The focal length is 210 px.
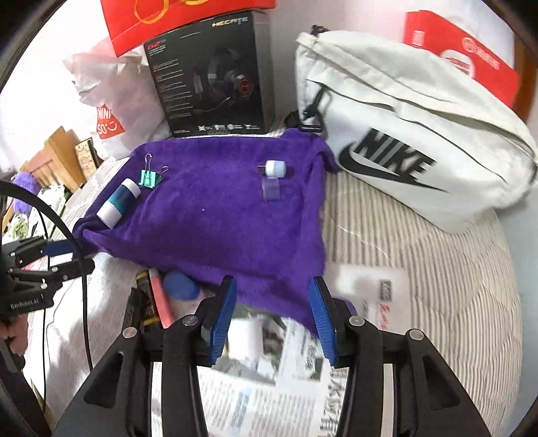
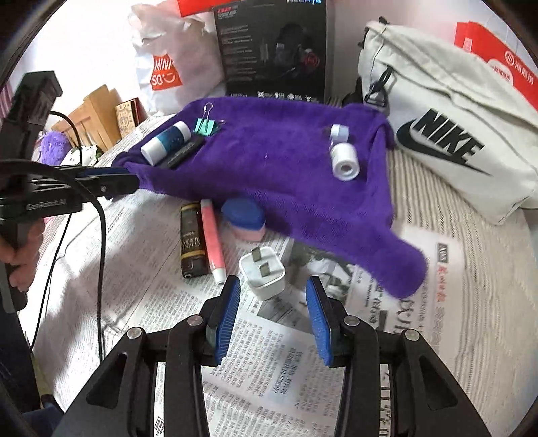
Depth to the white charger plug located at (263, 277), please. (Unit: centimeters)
13.1
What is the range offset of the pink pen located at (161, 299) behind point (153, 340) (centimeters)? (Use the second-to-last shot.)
10.4
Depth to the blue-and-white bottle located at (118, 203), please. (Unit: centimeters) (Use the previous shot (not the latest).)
23.5
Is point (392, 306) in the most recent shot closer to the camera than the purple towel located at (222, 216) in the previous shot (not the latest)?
Yes.
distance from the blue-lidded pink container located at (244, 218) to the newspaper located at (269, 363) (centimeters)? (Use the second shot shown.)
10.7
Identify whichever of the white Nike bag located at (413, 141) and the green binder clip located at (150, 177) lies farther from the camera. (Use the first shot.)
green binder clip
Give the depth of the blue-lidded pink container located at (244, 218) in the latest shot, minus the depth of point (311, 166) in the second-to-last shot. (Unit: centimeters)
-9.2
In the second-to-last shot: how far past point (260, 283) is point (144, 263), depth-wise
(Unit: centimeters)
3.5
